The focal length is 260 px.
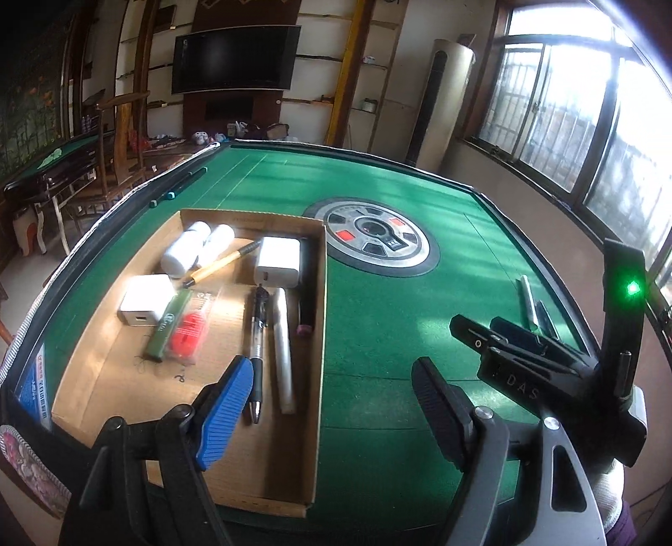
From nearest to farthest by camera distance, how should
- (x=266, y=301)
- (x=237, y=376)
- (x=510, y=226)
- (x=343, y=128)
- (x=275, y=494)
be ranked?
(x=237, y=376) → (x=275, y=494) → (x=266, y=301) → (x=510, y=226) → (x=343, y=128)

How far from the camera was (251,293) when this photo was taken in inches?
10.12

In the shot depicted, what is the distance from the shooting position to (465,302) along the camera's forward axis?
0.319 m

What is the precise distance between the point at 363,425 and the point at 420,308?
0.525 feet

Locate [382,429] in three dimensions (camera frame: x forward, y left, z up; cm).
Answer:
(18.4, -4.1, -11.2)

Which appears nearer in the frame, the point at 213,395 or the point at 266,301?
the point at 213,395

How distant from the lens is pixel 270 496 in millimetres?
129

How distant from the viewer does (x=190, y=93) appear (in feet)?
5.667

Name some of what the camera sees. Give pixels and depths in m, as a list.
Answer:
- yellow pen (220,264): 0.271 m
- green stick (165,325): 0.194 m
- white marker (282,352): 0.205 m
- cardboard tray (320,335): 0.202 m
- round grey panel (376,235): 0.393 m
- black pen (257,348): 0.205 m

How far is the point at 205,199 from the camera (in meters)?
0.397

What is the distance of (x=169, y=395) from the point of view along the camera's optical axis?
16.3cm

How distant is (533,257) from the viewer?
1.592 feet

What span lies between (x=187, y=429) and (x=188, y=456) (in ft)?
0.042

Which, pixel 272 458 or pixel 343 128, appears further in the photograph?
pixel 343 128

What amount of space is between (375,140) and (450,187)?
1.744 metres

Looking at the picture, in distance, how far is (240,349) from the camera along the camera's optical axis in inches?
8.22

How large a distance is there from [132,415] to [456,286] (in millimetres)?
406

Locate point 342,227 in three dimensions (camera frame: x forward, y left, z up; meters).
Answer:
(0.391, -0.017, 0.096)
